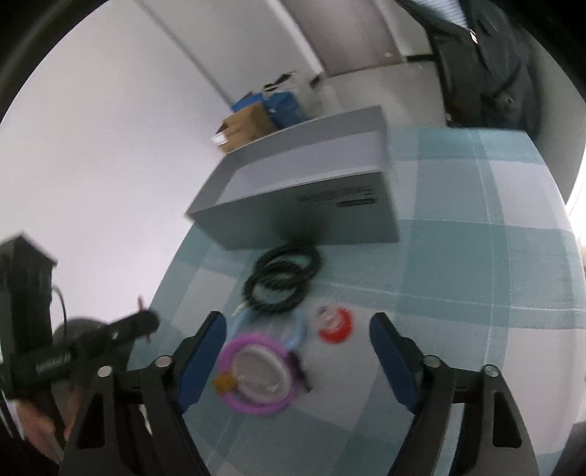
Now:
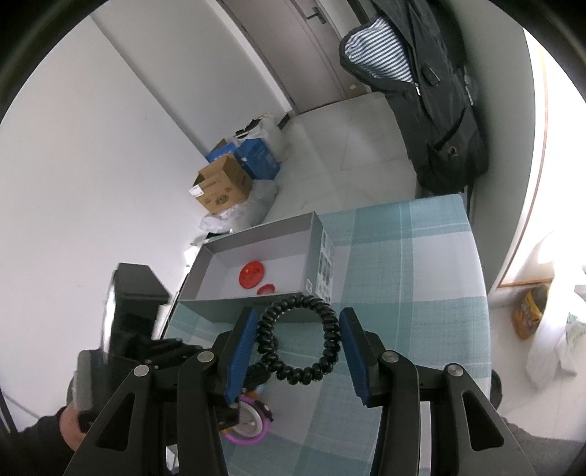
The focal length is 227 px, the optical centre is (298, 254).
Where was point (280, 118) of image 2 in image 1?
[310, 78]
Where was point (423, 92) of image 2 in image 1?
[479, 39]
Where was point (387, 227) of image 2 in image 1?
[458, 147]
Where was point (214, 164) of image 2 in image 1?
[240, 113]
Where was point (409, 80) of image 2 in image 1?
[464, 25]
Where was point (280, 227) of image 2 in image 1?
[333, 125]
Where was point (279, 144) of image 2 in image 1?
[310, 99]
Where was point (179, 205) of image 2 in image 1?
[200, 153]
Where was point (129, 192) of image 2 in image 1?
[147, 137]
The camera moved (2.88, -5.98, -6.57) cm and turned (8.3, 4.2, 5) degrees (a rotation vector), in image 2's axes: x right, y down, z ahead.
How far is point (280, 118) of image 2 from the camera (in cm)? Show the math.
Same point in image 1: (310, 78)
Lens distortion: too large to triangulate
Estimated depth ≈ 206.9 cm
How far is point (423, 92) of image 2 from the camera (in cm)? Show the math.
Same point in image 1: (479, 39)
Lens distortion: too large to triangulate
Estimated depth ≈ 25.4 cm
